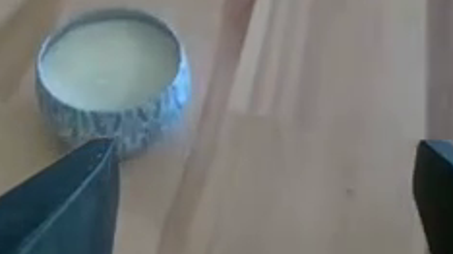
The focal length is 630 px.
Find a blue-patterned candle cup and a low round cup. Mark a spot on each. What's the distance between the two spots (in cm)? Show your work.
Blue-patterned candle cup: pixel (111, 63), depth ≈ 25.8 cm
Low round cup: pixel (136, 125), depth ≈ 23.9 cm
Difference across the image ≈ 2.7 cm
Depth difference = 25.8 − 23.9 = 1.9 cm
Straight-line distance = √(difference across the image² + depth difference²) = √(2.7² + 1.9²) = 3.3 cm
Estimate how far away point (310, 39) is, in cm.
30.9
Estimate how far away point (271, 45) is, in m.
0.305
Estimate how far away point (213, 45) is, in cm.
30.4
